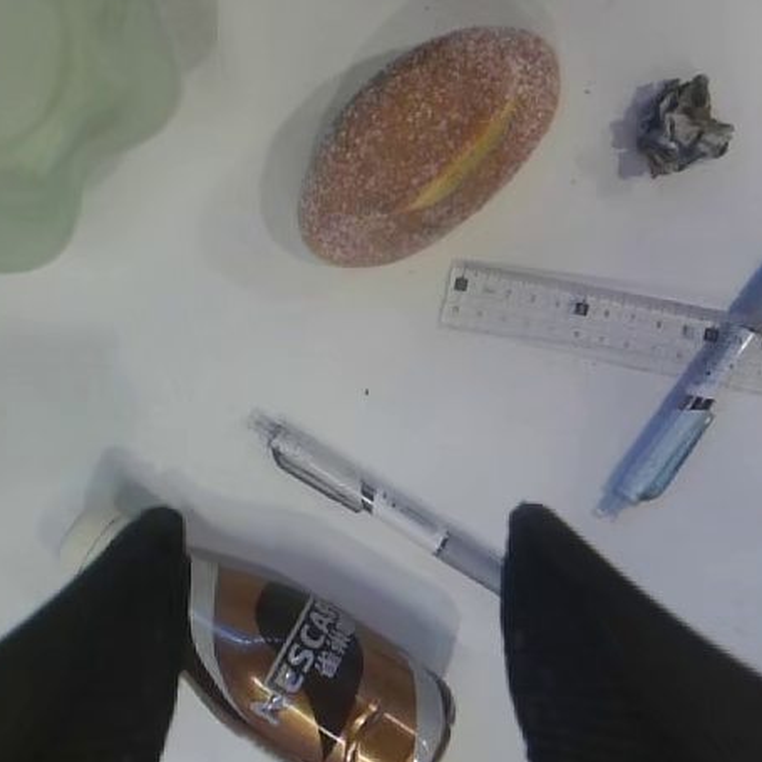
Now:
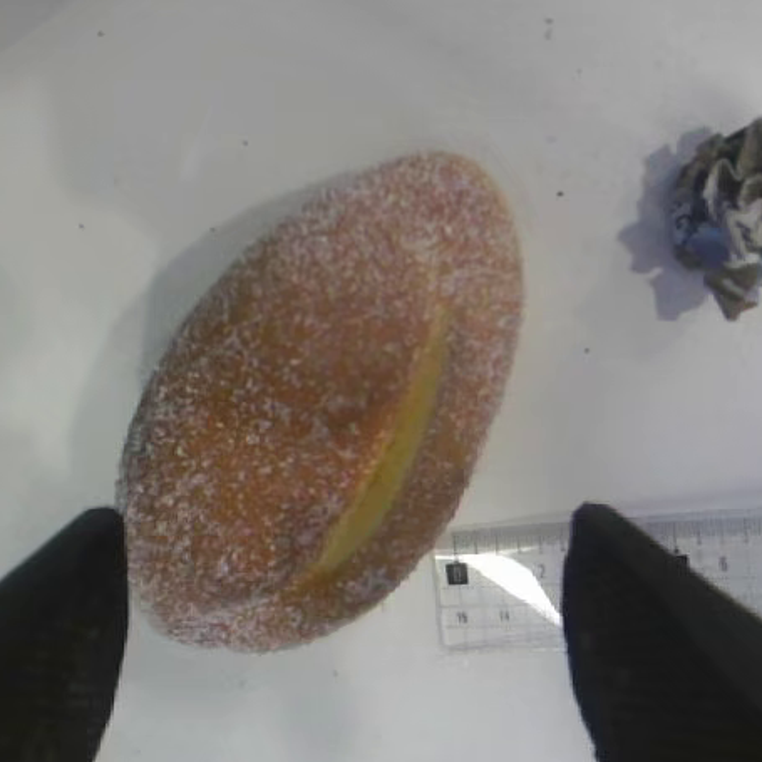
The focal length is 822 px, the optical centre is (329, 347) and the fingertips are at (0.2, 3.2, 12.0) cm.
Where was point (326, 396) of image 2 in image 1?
[451, 110]
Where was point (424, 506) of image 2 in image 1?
[477, 184]
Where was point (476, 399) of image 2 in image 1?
[517, 141]
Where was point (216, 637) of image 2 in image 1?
[339, 242]
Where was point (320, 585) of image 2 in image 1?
[410, 213]
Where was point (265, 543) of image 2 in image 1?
[396, 175]
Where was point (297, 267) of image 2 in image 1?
[456, 50]
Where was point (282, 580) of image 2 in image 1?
[394, 202]
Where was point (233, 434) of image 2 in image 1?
[402, 115]
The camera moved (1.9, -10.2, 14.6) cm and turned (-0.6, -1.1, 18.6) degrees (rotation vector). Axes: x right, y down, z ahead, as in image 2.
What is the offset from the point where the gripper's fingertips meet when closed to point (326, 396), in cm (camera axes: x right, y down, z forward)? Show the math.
Same point in image 1: (451, 110)
Lens distortion: small
Without the rotation = (451, 110) rotated by (0.6, 1.1, -18.6) degrees = (383, 71)
Parallax in y = 71 - 396 = -325 px
Pixels from centre = 71 - 347 = -276 px
Depth = (focal length * move down - pixels from centre * move ahead) / parallax = (822 * (-10.2) - (-276) * 14.6) / (-325) = (-8384.4 - (-4029.6)) / (-325) = -4354.8 / (-325) = 13.4 cm
Right of the camera = (x - centre x) * depth / focal length = (326 - 329) * 13.4 / 822 = 0.0 cm
Down from the camera = (y - centre y) * depth / focal length = (396 - 347) * 13.4 / 822 = 0.8 cm
From the fingertips = (right, down, depth) - fingertips = (0.0, 0.8, 13.4) - (0.2, 3.2, 12.0) = (-0.2, -2.4, 1.4) cm
If I closed now, would that point be between the fingertips? no
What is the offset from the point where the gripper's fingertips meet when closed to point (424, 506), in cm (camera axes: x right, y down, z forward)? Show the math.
Same point in image 1: (477, 184)
Lens distortion: small
Without the rotation = (477, 184) rotated by (0.6, 1.1, -18.6) degrees = (432, 133)
Parallax in y = 133 - 506 = -373 px
Pixels from centre = 133 - 347 = -214 px
Depth = (focal length * move down - pixels from centre * move ahead) / parallax = (822 * (-10.2) - (-214) * 14.6) / (-373) = (-8384.4 - (-3124.4)) / (-373) = -5260 / (-373) = 14.1 cm
Right of the camera = (x - centre x) * depth / focal length = (424 - 329) * 14.1 / 822 = 1.6 cm
Down from the camera = (y - centre y) * depth / focal length = (506 - 347) * 14.1 / 822 = 2.7 cm
From the fingertips = (right, down, depth) - fingertips = (1.6, 2.7, 14.1) - (0.2, 3.2, 12.0) = (1.4, -0.5, 2.1) cm
If I closed now, would that point be between the fingertips? no
